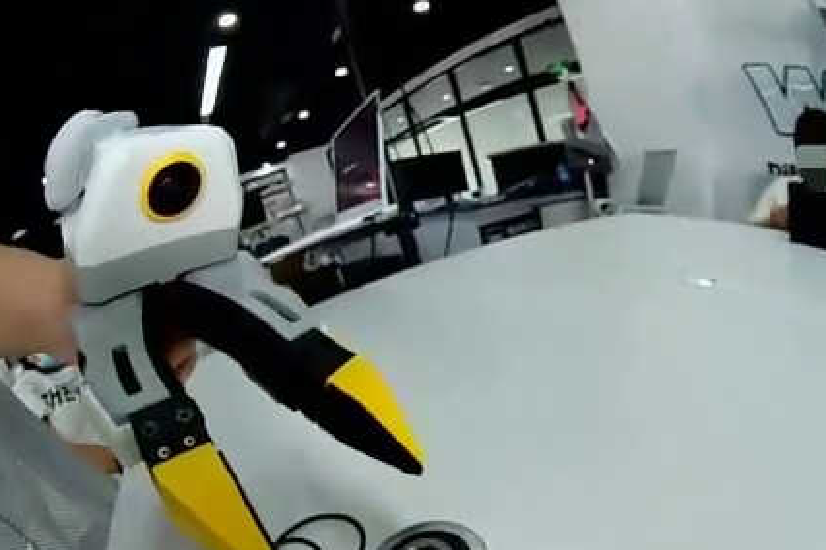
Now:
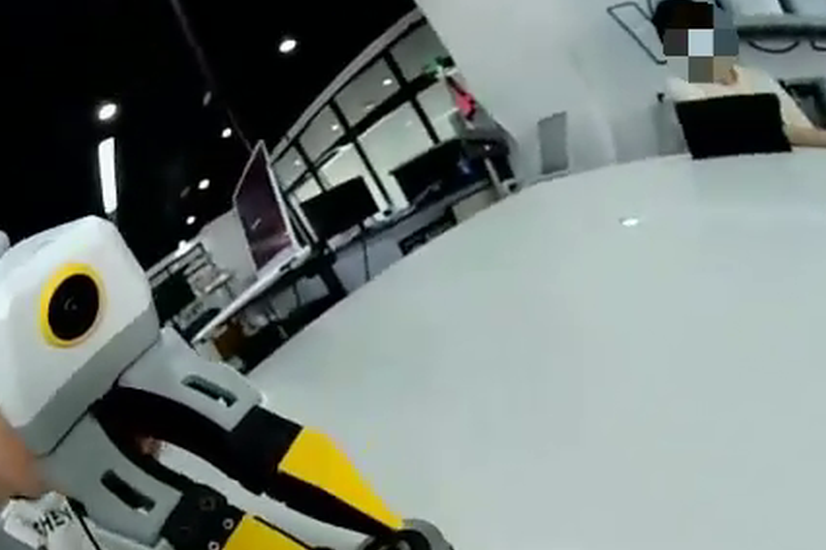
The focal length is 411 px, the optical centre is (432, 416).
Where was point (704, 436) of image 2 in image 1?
[746, 523]
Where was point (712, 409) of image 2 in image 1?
[759, 499]
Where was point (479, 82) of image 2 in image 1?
[599, 97]
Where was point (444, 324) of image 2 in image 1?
[517, 325]
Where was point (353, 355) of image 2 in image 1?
[417, 326]
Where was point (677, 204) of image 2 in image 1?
[768, 281]
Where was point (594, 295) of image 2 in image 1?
[672, 346]
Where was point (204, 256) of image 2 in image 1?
[284, 183]
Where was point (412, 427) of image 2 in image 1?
[465, 419]
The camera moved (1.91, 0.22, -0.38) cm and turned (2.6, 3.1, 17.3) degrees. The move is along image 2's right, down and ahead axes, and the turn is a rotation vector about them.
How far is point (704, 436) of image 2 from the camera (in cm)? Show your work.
Match in image 1: (746, 523)
Lens distortion: too large to triangulate
Depth ~ 12.5 cm
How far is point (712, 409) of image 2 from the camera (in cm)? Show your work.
Match in image 1: (759, 499)
Lens distortion: too large to triangulate
Depth ~ 13.1 cm
